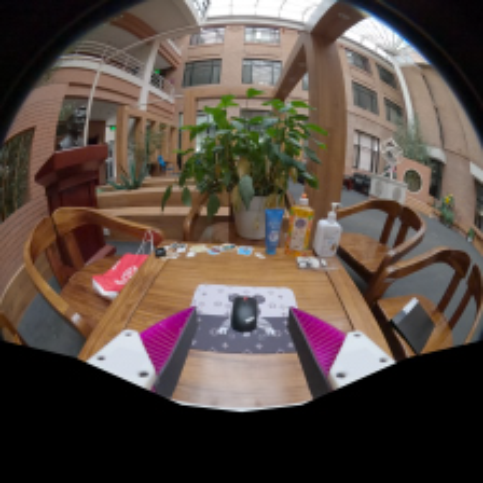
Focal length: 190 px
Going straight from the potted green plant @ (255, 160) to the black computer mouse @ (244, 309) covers 89 cm.
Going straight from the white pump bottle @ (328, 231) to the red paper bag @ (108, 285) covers 86 cm.
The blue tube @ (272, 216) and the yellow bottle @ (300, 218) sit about 9 cm from each other.
